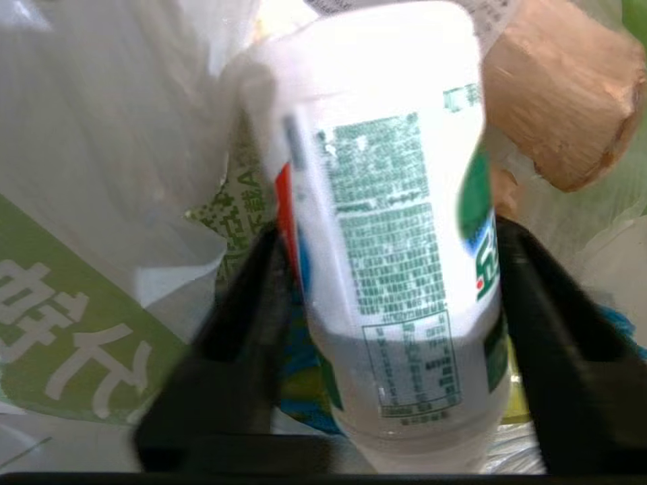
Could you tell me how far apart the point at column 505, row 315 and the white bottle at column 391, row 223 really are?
Approximately 4.0 cm.
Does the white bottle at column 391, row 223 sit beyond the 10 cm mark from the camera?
No.
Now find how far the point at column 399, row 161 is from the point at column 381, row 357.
Roughly 3.8 cm.
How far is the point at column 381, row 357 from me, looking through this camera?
Somewhere near 8.5 cm.
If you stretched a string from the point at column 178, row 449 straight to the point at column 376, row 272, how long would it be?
Just about 4.1 cm.
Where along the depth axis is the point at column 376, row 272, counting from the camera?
About 7.8 cm.
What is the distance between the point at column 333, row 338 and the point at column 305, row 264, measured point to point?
~1.6 cm
